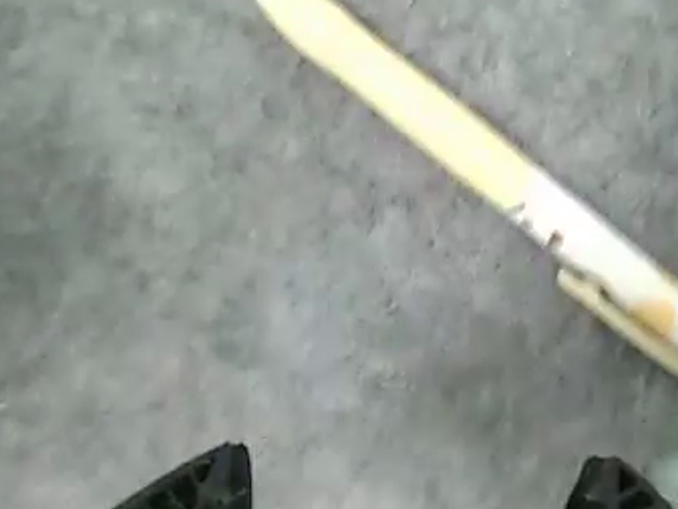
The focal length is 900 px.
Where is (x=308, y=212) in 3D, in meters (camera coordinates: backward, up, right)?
(-0.186, 0.009, -0.006)

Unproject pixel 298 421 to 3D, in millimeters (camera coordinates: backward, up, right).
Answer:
(-185, -34, -8)

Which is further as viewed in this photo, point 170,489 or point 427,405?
point 427,405

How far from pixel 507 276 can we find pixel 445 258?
0.046 feet

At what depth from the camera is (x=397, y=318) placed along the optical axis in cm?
18.8

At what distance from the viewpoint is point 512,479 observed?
19.1cm

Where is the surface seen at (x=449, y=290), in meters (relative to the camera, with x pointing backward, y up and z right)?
(-0.190, -0.008, 0.023)

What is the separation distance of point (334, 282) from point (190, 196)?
34 millimetres

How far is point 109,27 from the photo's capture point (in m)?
0.182

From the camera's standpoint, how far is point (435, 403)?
0.189 m

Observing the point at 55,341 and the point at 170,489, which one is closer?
the point at 170,489

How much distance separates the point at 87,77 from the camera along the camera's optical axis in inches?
7.14

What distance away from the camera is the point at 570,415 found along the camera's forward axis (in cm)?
19.3

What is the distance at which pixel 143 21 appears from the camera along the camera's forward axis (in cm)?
18.3

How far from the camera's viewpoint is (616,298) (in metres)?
0.188

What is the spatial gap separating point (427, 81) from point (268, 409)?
74 mm

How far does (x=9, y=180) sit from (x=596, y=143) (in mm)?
120

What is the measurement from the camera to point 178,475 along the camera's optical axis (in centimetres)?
11.8

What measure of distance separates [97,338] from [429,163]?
0.251ft

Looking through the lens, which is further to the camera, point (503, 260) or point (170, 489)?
point (503, 260)

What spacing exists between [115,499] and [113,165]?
0.067m
